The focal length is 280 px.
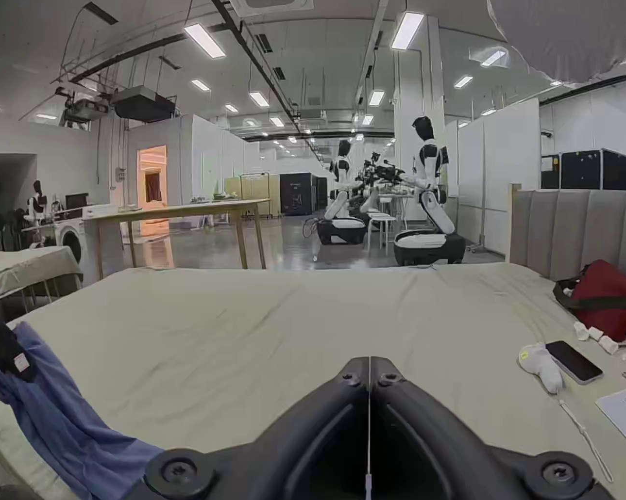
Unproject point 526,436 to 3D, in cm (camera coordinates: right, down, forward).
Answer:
(27.1, 26.3, 23.6)

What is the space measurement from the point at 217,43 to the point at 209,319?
15.703 feet

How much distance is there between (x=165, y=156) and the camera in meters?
6.564

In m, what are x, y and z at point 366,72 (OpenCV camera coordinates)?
(1.217, -4.764, 6.272)

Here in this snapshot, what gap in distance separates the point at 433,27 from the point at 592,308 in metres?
6.988

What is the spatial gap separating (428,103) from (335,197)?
11.119 feet

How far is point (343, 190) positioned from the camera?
151.14 inches

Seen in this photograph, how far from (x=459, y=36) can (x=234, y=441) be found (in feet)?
26.255

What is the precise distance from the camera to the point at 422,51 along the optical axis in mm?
4785

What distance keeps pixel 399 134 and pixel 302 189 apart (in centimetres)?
329.6

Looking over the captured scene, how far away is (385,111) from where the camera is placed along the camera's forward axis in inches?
291.21

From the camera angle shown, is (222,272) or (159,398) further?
(222,272)

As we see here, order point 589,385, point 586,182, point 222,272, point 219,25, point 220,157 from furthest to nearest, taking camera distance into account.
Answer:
point 220,157, point 219,25, point 586,182, point 222,272, point 589,385

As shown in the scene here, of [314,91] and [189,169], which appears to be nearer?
[189,169]

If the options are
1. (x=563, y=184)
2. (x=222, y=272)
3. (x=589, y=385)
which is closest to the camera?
(x=589, y=385)

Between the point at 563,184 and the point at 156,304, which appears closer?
the point at 156,304

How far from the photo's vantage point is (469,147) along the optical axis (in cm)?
316.3

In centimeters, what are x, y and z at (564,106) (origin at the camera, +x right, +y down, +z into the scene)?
(661.3, -403.5, 457.9)

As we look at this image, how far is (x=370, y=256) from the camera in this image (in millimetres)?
3286

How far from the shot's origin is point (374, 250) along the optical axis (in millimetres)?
3560

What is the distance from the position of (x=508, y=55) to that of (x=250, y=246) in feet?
26.258

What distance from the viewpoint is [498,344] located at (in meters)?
0.469

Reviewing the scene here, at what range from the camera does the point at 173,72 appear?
655.3 centimetres
